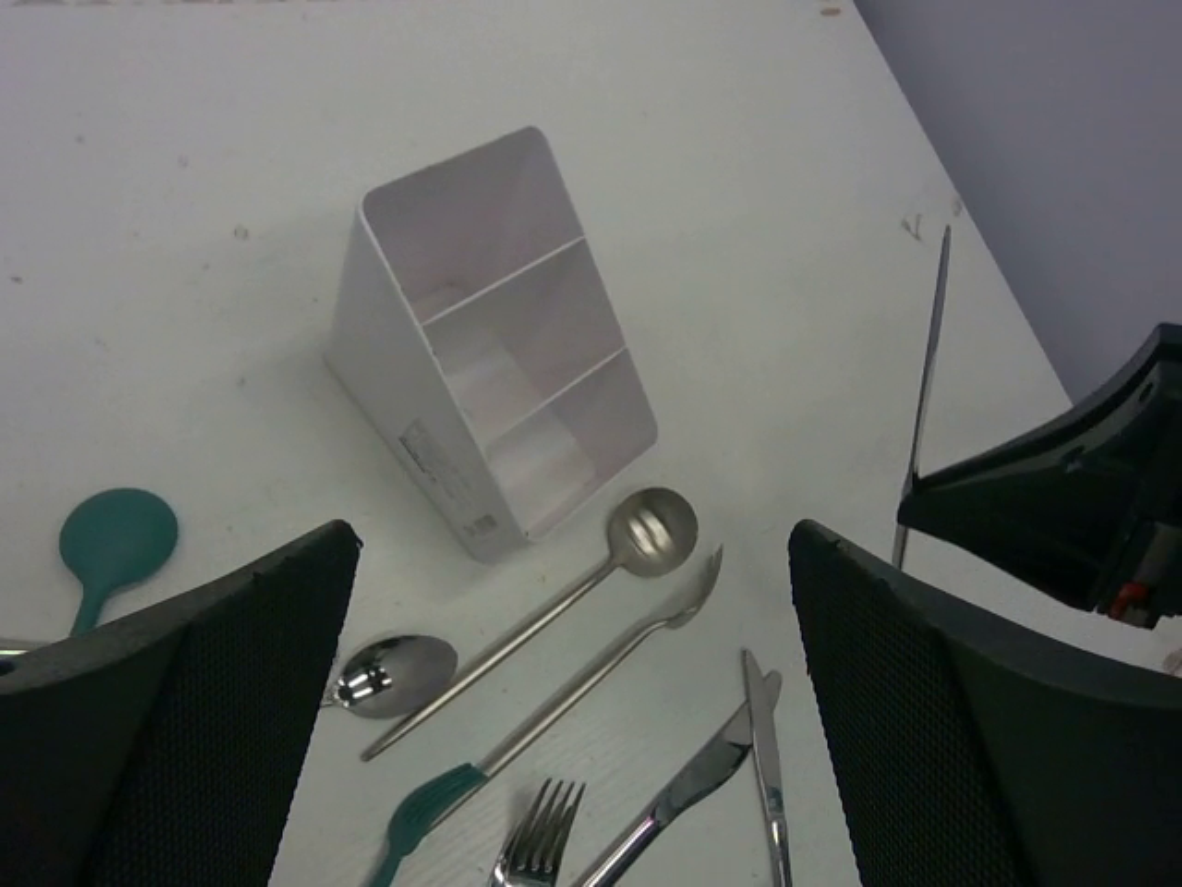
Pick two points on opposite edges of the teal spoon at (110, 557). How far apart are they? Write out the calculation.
True size ≈ 4.0 cm
Opposite edges: (70, 512), (135, 585)
Apparent size = √((135 − 70)² + (585 − 512)²) = 98 px
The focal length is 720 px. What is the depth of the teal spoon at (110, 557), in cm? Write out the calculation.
Depth = focal length × true size / apparent size = 720 × 4.0 / 98 = 29.4 cm
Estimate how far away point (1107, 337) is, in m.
0.675
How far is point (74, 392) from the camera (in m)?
0.316
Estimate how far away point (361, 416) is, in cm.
36.9
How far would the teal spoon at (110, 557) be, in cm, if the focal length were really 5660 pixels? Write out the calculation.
Depth = focal length × true size / apparent size = 5660 × 4.0 / 98 = 231.0 cm
